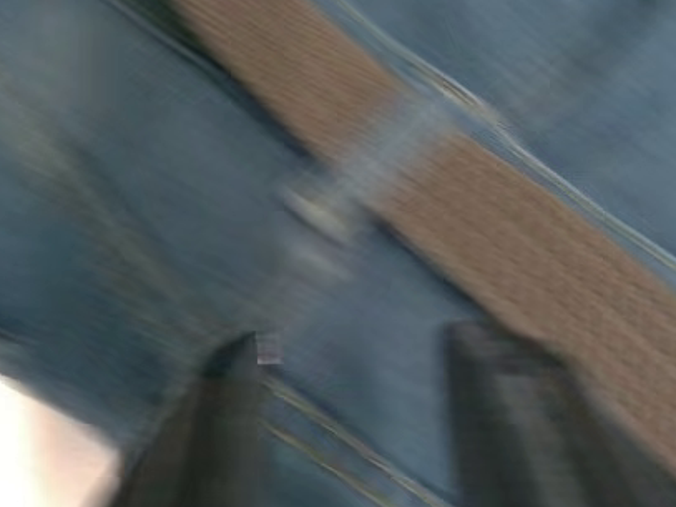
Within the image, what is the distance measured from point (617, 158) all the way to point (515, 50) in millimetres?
30

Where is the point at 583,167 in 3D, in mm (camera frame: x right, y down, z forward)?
(48, -17, 128)

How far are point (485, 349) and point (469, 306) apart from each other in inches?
1.48

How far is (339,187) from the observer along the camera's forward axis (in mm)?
127

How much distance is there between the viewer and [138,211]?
130 mm

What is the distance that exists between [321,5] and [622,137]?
2.61 inches

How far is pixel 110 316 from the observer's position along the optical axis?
0.126 m

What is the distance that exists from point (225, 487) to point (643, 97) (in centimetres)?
11.0

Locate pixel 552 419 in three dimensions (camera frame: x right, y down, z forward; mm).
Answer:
(23, 18, 69)

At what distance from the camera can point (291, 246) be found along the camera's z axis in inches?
4.95

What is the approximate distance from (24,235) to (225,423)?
0.078m

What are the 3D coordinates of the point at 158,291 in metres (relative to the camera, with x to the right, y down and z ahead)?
(-0.035, 0.007, 0.127)

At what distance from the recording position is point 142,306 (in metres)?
0.126

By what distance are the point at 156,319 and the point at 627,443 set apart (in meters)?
0.087

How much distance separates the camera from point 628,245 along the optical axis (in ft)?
0.405

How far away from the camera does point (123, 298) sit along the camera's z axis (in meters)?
0.127

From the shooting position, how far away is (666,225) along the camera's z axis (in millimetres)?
125

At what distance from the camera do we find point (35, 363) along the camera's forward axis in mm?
126
